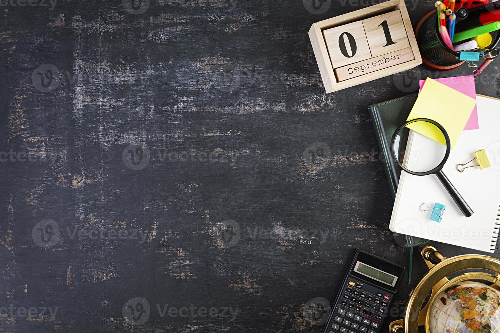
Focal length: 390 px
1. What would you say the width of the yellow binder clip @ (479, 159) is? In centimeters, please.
approx. 2.5 cm
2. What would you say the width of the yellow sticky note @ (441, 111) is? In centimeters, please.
approx. 7.7 cm
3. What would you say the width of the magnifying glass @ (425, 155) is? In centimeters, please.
approx. 7.7 cm
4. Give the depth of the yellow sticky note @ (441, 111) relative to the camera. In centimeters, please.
approx. 55.1 cm
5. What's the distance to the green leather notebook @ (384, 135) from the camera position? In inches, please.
approx. 22.1 in
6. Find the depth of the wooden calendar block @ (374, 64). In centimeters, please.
approx. 54.3 cm
